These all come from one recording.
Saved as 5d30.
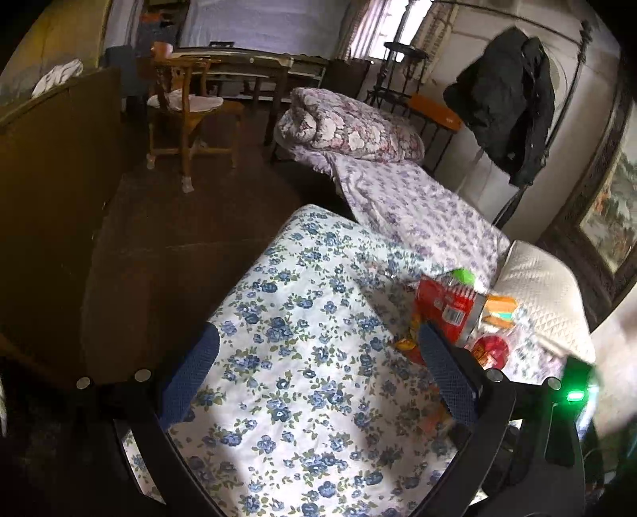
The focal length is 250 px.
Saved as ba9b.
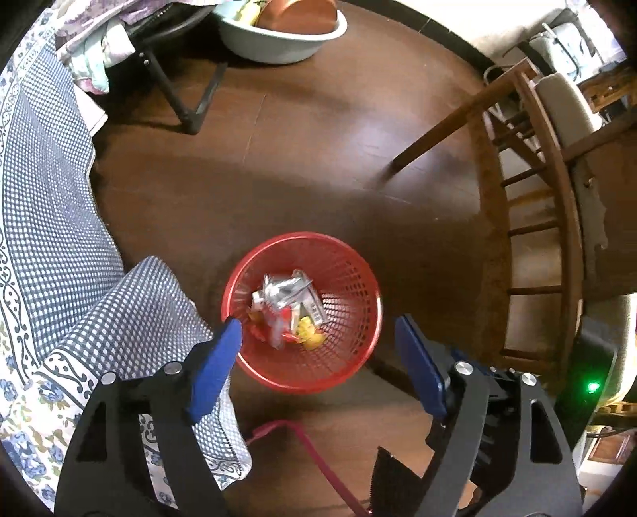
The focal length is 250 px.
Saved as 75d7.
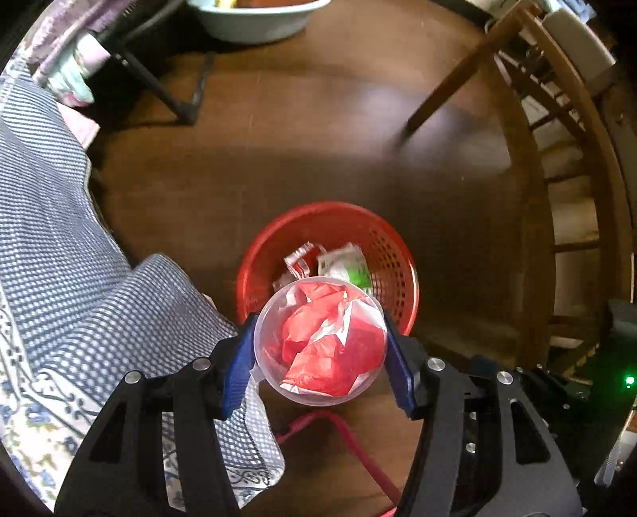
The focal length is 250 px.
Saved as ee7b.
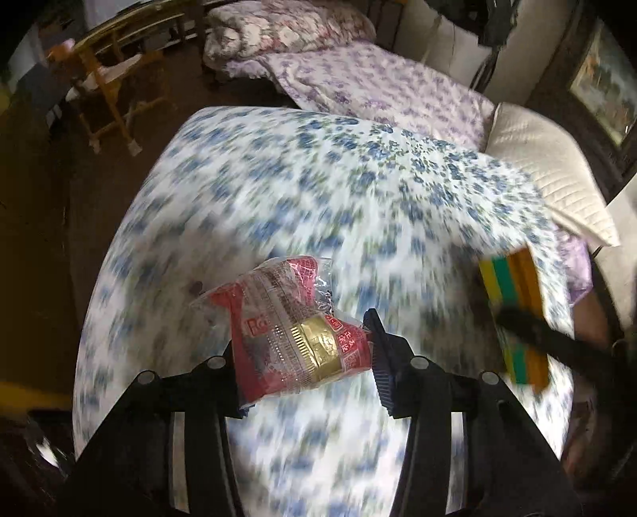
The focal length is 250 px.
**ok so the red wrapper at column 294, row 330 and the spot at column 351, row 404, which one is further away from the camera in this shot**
the spot at column 351, row 404

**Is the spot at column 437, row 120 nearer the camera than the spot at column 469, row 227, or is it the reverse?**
the spot at column 469, row 227

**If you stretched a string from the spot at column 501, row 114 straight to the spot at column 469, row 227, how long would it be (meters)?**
0.829 meters

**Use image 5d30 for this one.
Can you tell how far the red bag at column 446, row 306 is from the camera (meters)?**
0.188 meters

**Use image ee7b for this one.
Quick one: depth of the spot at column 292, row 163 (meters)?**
0.208 meters

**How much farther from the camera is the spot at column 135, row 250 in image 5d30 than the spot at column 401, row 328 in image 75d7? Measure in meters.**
0.510 meters

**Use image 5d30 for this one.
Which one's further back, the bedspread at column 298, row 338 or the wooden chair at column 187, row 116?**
the wooden chair

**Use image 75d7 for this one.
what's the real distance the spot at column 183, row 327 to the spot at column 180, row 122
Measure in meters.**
0.456 meters

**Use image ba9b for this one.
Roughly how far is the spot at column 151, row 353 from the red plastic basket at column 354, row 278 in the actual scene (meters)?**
0.274 meters

